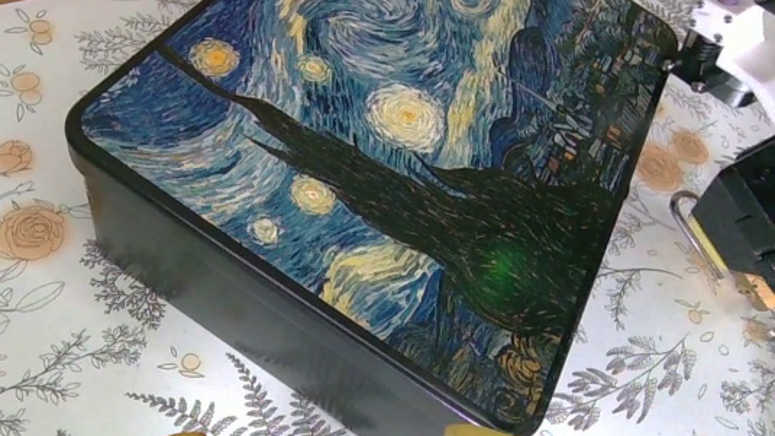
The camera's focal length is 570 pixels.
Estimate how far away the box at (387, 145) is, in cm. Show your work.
Physical size ≈ 17.6 cm
Opposite edges: (189, 13), (591, 282)
Size in pixels = √((591 − 189)² + (282 − 13)²) = 484 px
Distance from the camera = focal length × physical size ÷ size in pixels = 570 × 17.6 ÷ 484 = 20.7 cm
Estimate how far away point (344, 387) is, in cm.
20.6
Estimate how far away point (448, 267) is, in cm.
18.8
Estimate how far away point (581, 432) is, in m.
0.269
